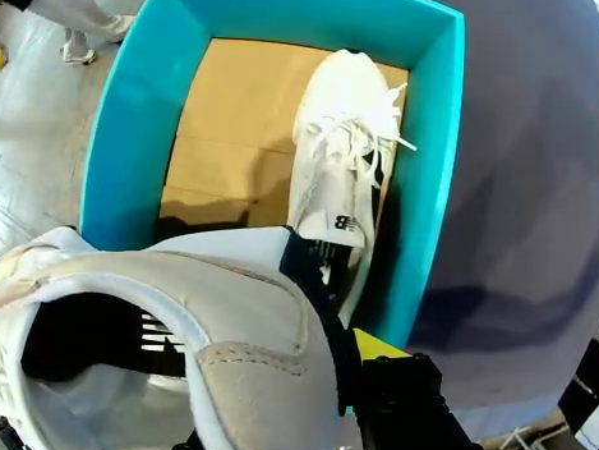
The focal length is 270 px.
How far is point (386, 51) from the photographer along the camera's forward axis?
25.7 cm

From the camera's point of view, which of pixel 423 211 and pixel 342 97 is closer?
pixel 423 211

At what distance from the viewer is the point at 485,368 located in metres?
0.331

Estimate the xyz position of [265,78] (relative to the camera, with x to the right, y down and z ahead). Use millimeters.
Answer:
(-46, -179, 297)

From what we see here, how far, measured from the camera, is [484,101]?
287 millimetres

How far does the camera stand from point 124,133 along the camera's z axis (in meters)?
0.216

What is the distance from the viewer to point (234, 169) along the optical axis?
12.25 inches

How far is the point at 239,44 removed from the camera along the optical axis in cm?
29.3

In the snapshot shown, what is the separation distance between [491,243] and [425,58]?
26.1cm

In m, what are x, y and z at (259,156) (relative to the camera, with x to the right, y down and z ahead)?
(-0.047, -0.080, 0.308)

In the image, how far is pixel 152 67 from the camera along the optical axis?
21.6 cm

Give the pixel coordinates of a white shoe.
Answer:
(165,350)

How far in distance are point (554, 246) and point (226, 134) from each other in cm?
53.5

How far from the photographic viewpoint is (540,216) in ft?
0.978

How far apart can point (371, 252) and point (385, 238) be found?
77 mm

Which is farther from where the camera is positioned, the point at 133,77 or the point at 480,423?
the point at 480,423

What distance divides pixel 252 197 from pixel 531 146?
0.420 m

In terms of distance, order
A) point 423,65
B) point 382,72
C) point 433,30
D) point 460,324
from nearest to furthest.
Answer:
point 433,30 < point 423,65 < point 382,72 < point 460,324
